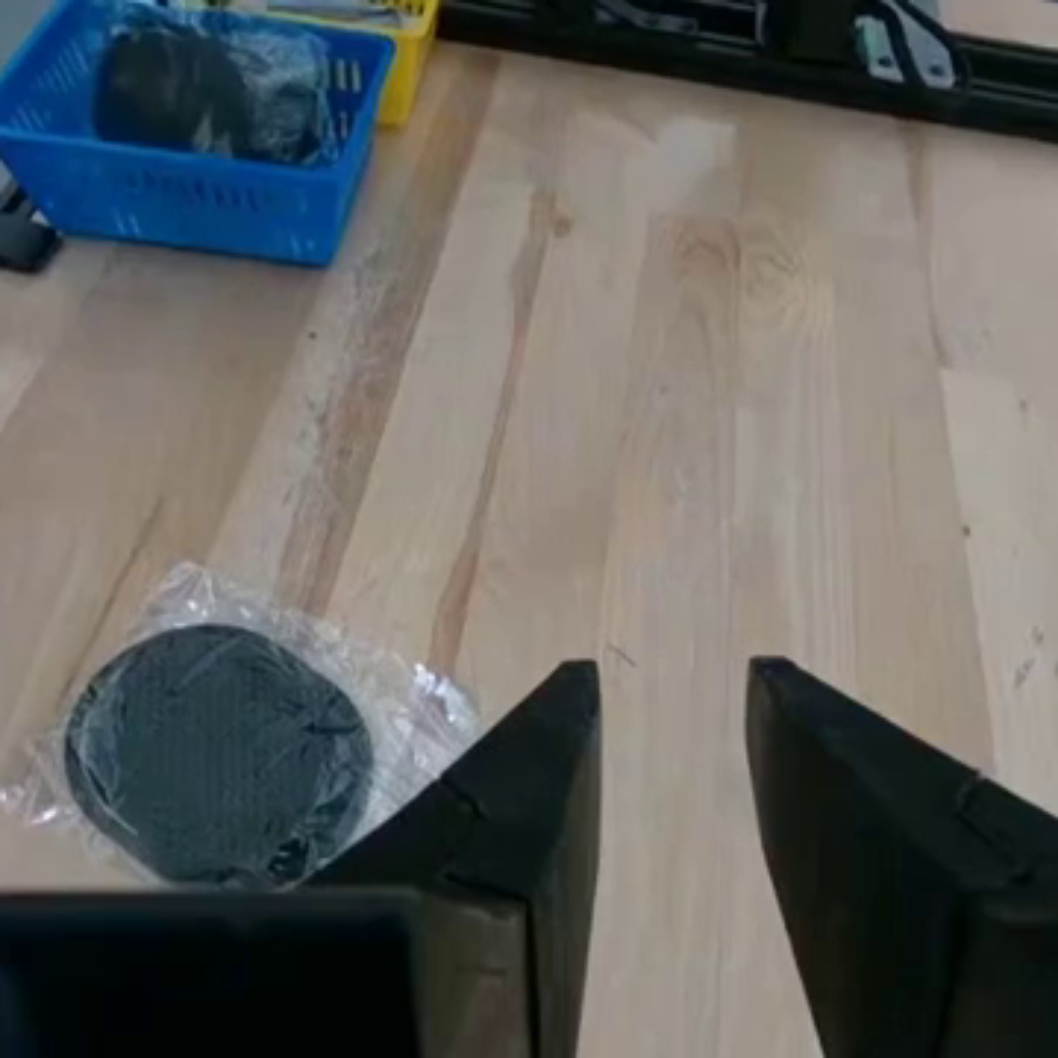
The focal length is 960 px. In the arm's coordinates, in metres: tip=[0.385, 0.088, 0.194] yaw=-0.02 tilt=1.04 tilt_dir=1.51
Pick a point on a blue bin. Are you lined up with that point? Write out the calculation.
Blue bin: pixel (133, 192)
Spot straight below the gripper: (565, 1045)
Error right in the image ~ -0.187 m
Error up in the image ~ 0.300 m
Image right, in the arm's axes = (cos(yaw), sin(yaw)) = (cos(-0.02), sin(-0.02)) = (1.000, -0.020)
Image up, in the arm's axes = (-sin(yaw), cos(yaw)) = (0.020, 1.000)
Move = error right * image right + error up * image up = -0.187 * (1.000, -0.020) + 0.300 * (0.020, 1.000) = (-0.181, 0.304) m
Target = tip + move = (0.385, 0.088) + (-0.181, 0.304) = (0.204, 0.392) m
Distance to move = sqrt((-0.181)**2 + 0.304**2) = 0.354 m
Lined up (within 0.02 m)? 0.354 >= 0.02, so no
